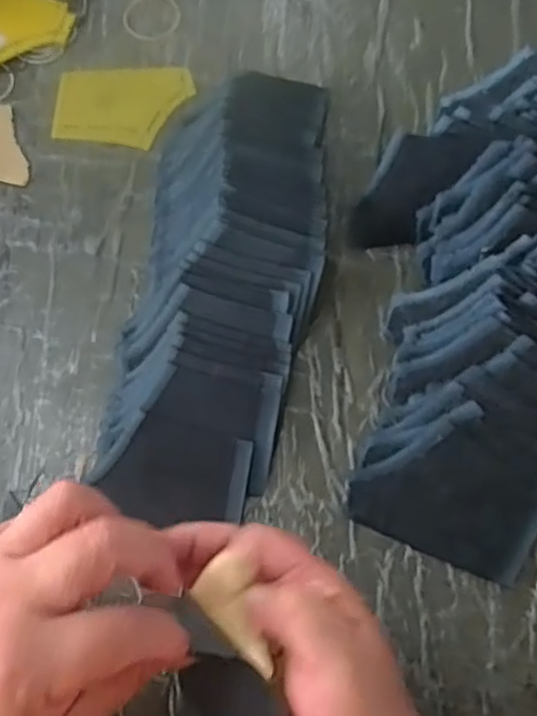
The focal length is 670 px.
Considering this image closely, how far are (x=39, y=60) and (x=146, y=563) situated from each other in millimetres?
425

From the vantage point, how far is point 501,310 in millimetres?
403

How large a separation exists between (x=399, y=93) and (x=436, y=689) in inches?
15.89

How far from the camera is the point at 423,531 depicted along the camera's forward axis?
410mm

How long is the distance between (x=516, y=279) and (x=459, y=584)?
0.590 feet

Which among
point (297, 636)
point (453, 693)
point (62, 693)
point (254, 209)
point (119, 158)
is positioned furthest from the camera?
point (119, 158)

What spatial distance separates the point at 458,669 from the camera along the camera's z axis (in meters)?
0.391

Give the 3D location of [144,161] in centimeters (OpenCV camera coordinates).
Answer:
(-9.3, -14.8, 48.9)

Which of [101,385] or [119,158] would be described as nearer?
[101,385]

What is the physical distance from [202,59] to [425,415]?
1.068ft

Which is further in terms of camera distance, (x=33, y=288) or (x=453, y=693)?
(x=33, y=288)

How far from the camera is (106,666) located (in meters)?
0.241

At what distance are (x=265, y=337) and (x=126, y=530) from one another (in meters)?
0.194

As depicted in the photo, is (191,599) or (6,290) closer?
(191,599)

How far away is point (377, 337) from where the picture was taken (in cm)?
45.3

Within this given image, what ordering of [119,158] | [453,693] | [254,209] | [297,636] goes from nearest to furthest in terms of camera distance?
[297,636]
[453,693]
[254,209]
[119,158]

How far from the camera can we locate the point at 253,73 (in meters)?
0.514

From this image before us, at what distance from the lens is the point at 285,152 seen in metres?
0.453

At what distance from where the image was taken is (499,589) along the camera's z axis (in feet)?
1.333

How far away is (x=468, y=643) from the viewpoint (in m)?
0.396

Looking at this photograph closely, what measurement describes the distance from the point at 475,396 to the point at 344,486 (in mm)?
95

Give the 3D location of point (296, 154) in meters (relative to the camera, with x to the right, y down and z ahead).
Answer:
(0.019, -0.140, 0.454)

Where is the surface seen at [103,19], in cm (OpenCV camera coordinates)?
(-13.5, -27.8, 52.3)
